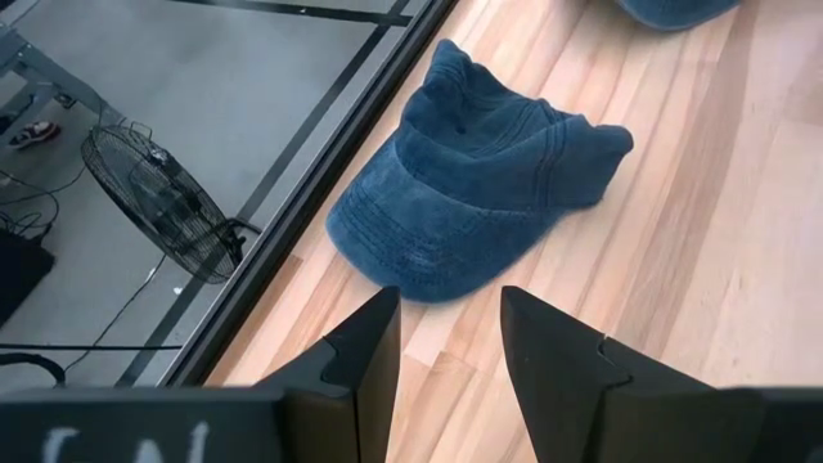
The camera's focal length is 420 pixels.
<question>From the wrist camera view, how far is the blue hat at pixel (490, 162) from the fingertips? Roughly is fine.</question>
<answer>Approx. 18 cm.</answer>
